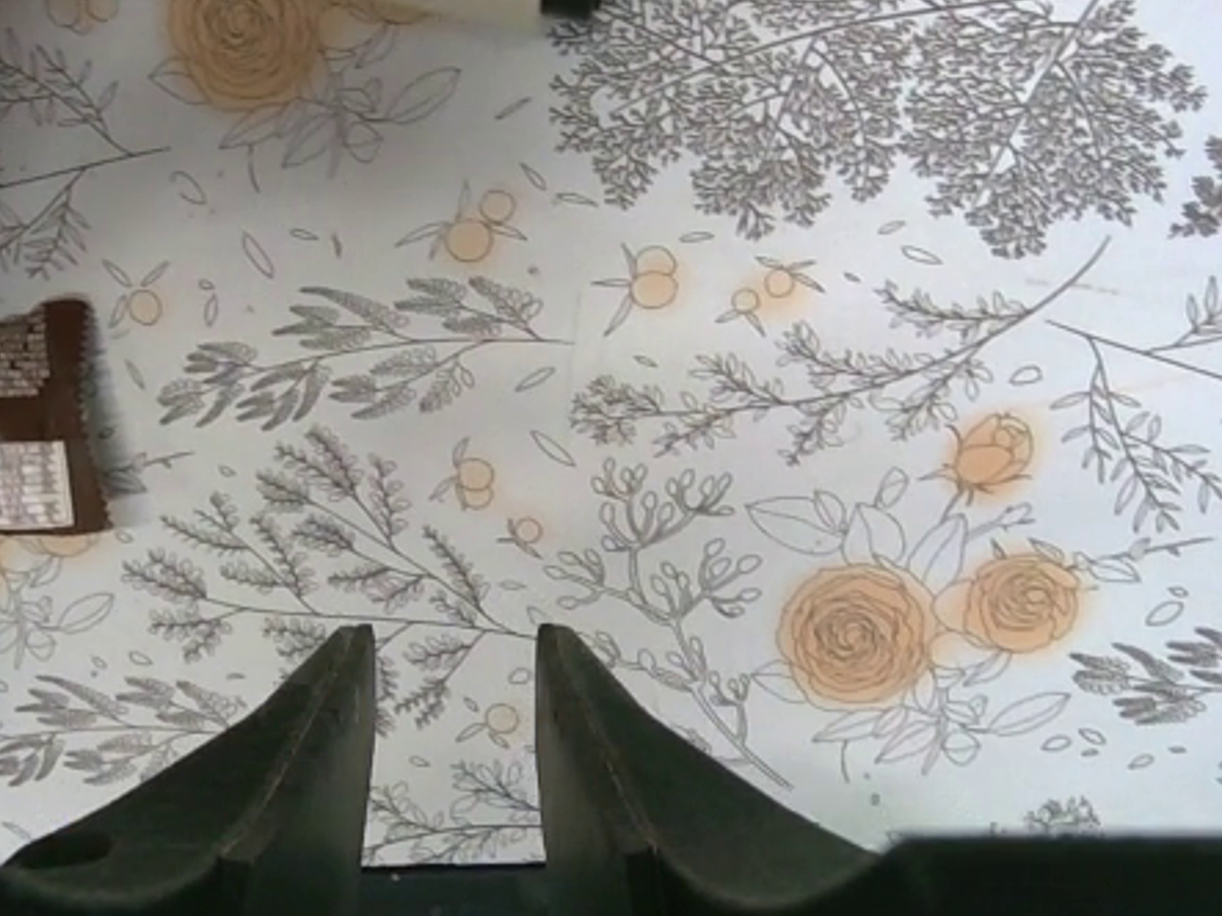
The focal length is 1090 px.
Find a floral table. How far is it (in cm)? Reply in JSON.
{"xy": [906, 255], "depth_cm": 25.7}
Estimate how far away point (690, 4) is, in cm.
25.1
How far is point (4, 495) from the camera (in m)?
0.29
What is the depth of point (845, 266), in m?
0.26
